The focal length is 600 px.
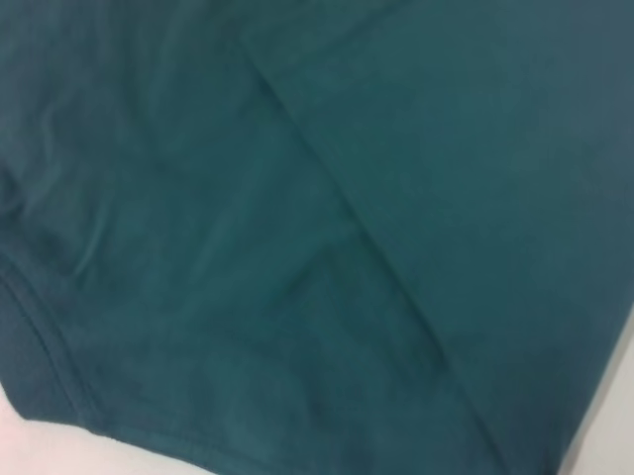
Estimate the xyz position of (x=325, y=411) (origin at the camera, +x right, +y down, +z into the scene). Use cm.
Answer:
(0.1, 5.8, 20.1)

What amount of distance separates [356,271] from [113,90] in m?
0.123

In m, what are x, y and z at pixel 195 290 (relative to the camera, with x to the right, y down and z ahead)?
(-0.046, 0.019, 0.217)

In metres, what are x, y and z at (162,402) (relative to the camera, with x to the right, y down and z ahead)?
(-0.056, 0.057, 0.209)

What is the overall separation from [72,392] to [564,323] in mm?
170

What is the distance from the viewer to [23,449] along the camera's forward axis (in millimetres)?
216

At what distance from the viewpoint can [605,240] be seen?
20.0 centimetres

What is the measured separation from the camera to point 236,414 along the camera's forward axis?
204mm

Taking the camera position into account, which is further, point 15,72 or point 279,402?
point 15,72

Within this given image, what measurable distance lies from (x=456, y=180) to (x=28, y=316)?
164 millimetres

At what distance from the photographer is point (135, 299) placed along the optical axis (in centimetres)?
22.0

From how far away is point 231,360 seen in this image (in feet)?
0.686

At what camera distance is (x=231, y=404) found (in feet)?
0.672

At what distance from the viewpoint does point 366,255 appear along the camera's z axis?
0.696 ft

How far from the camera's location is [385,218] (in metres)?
0.213

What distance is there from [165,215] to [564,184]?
0.468 ft

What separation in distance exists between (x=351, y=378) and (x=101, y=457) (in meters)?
0.092

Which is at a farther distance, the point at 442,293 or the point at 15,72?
the point at 15,72

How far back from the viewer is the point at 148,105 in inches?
9.38

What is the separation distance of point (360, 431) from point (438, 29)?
0.484 ft

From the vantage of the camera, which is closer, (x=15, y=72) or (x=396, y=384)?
(x=396, y=384)
